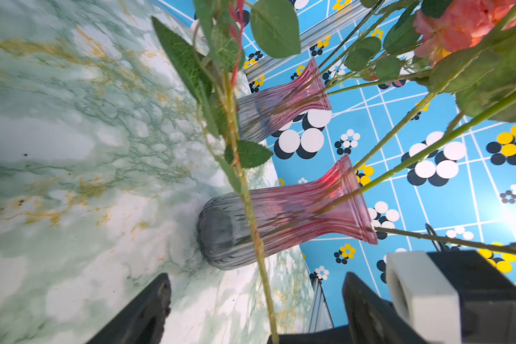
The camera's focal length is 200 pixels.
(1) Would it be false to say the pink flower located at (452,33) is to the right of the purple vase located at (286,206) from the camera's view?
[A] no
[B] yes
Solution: [A] no
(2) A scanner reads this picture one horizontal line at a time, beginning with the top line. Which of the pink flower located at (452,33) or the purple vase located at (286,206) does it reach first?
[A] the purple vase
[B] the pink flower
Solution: [B] the pink flower
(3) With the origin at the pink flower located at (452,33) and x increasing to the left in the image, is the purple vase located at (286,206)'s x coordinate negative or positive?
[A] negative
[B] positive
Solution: [B] positive
